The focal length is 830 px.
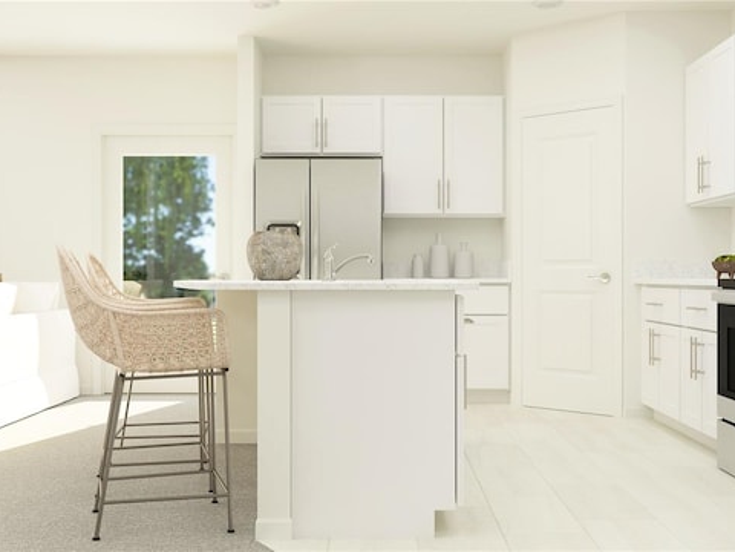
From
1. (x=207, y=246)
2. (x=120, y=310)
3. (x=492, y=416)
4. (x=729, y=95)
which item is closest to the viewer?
(x=120, y=310)

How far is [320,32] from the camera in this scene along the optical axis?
6.03 m

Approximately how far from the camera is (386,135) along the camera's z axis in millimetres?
6315

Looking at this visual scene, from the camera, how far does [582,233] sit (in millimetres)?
5608

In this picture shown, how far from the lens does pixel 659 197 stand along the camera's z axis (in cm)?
540

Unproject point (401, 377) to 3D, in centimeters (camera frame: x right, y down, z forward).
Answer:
(12, 35, 282)

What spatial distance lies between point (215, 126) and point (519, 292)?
284 centimetres

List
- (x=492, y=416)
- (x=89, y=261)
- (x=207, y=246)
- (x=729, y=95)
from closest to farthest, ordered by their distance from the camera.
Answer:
(x=89, y=261) < (x=729, y=95) < (x=492, y=416) < (x=207, y=246)

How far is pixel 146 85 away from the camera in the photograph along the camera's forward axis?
6847 millimetres

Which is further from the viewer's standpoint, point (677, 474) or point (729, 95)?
point (729, 95)

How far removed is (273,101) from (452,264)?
1.86 metres

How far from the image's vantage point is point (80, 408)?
234 inches

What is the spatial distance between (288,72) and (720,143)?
338cm

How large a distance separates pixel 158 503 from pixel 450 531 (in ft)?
3.89

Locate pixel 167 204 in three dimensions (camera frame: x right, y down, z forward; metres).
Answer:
(-1.66, -0.59, 6.93)

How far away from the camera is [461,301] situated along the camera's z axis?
113 inches

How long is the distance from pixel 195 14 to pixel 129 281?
2355 mm

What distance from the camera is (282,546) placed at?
2.73m

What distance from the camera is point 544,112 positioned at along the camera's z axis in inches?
229

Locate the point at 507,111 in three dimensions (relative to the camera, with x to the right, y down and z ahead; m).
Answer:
(1.06, -1.24, 6.25)

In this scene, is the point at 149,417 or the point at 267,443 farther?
the point at 149,417

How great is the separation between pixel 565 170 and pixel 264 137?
2.26m

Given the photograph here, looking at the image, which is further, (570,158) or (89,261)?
(570,158)
